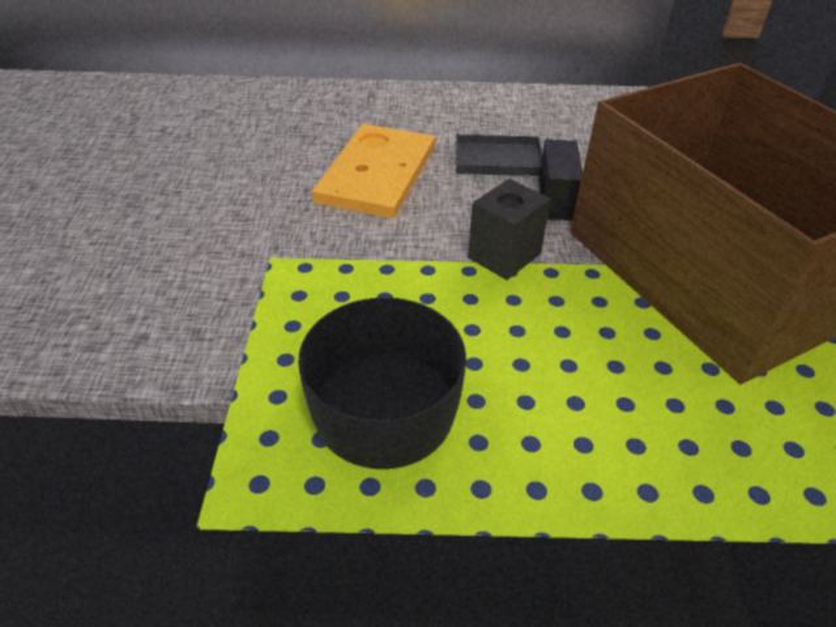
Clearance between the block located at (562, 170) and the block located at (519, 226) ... 2.1 in
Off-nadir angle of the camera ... 46 degrees
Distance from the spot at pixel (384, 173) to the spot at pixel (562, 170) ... 8.4 in
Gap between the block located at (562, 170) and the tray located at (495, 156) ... 0.2 in
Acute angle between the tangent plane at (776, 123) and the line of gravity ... 0 degrees
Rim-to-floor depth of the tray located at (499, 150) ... 0.4 in
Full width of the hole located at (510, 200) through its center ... 1.1 in
